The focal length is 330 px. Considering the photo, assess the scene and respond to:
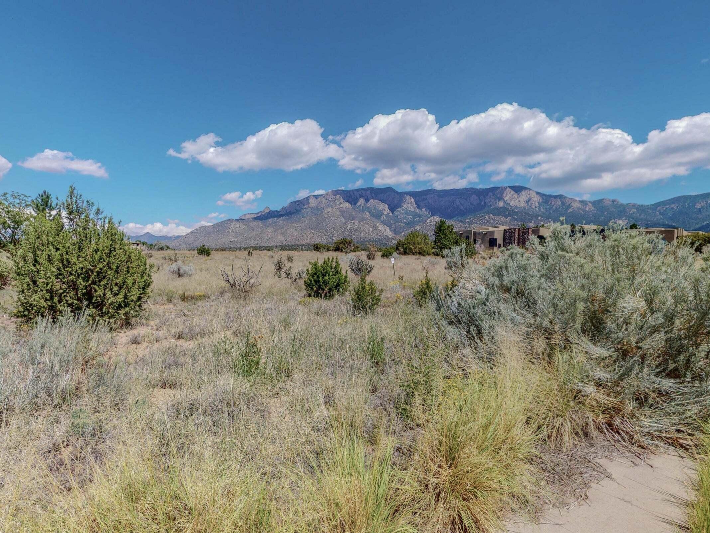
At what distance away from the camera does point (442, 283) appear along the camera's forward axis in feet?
37.7

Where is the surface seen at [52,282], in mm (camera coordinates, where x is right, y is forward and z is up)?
(-5479, 6278, -297)

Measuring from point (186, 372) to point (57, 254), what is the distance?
4.08 m

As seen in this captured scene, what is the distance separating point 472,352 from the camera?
13.0ft

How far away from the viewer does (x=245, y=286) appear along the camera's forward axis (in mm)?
11798

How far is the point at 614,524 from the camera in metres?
1.92

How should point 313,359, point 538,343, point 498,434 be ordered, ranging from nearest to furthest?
point 498,434 < point 538,343 < point 313,359

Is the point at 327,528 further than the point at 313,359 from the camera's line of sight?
No

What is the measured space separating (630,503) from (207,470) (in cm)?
275

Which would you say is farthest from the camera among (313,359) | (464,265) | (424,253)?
(424,253)

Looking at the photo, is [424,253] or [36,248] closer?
[36,248]

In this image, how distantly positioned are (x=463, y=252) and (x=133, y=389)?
17.4 feet

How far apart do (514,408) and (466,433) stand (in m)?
0.57

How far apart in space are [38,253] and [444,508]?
785cm

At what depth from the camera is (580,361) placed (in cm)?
311

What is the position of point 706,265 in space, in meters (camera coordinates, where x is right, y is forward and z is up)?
(3.59, 3.14, 0.01)

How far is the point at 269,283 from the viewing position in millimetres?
13608

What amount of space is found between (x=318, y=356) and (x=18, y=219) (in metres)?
12.2

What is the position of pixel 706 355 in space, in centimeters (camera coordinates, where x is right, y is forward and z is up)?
(322, 282, -82)

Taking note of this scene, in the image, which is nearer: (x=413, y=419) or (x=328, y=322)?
(x=413, y=419)

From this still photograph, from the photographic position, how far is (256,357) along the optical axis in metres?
4.47

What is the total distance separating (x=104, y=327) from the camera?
20.6ft

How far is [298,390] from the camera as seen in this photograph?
3.47 meters
